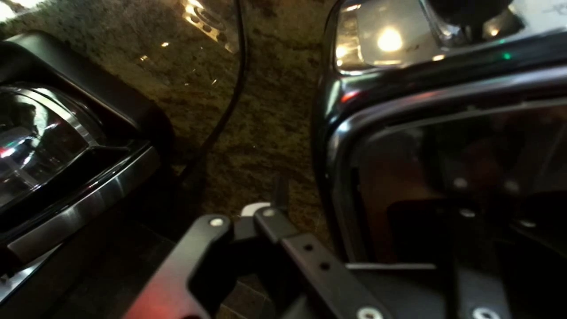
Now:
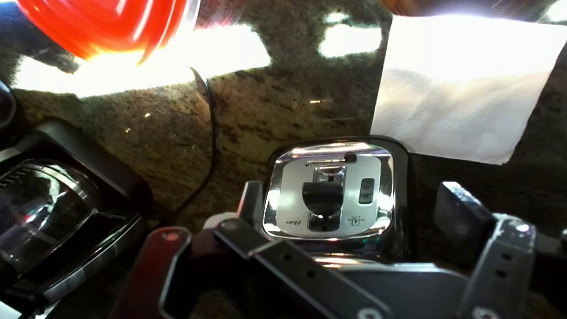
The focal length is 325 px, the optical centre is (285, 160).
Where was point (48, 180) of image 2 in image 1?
[33, 106]
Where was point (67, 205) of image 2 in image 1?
[59, 140]
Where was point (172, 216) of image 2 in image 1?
[201, 155]
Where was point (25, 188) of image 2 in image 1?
[2, 116]
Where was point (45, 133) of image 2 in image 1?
[22, 46]
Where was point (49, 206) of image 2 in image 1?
[34, 139]
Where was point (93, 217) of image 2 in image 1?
[89, 151]
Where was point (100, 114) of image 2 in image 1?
[85, 12]
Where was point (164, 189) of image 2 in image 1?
[184, 117]
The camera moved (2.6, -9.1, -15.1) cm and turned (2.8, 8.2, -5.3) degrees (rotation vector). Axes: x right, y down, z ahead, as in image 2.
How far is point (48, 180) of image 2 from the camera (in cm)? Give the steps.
In image 1: (33, 106)
Lens distortion: small
With the camera's turn undone = (33, 106) rotated by (-2.8, -8.2, 5.3) degrees = (-42, 88)
Disparity in y = 88 - 180 = -92 px
Pixels from centre = 88 - 160 = -72 px
Depth = (focal length × move down - pixels from centre × move ahead) / disparity = (325 × (-9.1) - (-72) × (-15.1)) / (-92) = (-2957.5 - 1087.2) / (-92) = -4044.7 / (-92) = 44.0 cm
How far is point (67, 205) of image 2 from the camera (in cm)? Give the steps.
In image 1: (59, 140)
Lens distortion: small
With the camera's turn undone = (59, 140) rotated by (-2.8, -8.2, 5.3) degrees = (-15, 129)
Disparity in x = -15 - 67 = -82 px
Pixels from centre = -15 - 285 = -300 px
Depth = (focal length × move right - pixels from centre × move ahead) / disparity = (325 × 2.6 - (-300) × (-15.1)) / (-82) = (845 - 4530) / (-82) = -3685 / (-82) = 44.9 cm
